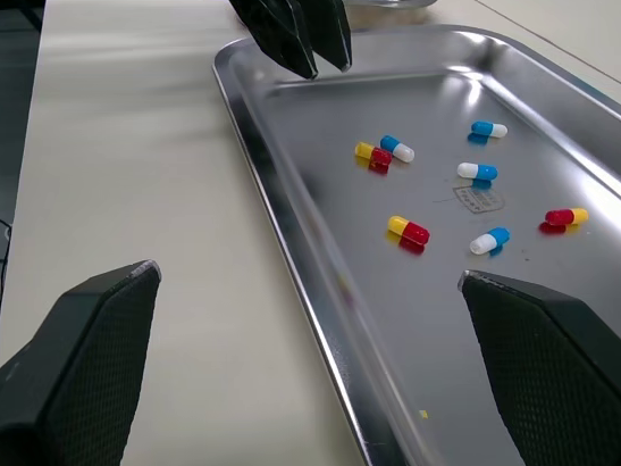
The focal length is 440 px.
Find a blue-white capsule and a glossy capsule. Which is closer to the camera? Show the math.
Blue-white capsule: at (393, 144), depth ≈ 23.6 cm
Glossy capsule: at (408, 230), depth ≈ 19.0 cm
Comparison: 19.0 < 23.6
Closer: glossy capsule
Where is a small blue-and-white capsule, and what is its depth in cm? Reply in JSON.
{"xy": [498, 235], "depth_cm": 19.1}
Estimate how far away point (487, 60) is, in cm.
30.3
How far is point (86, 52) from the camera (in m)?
0.306
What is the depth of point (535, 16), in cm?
40.6
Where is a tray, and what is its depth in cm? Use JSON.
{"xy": [383, 302], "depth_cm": 16.7}
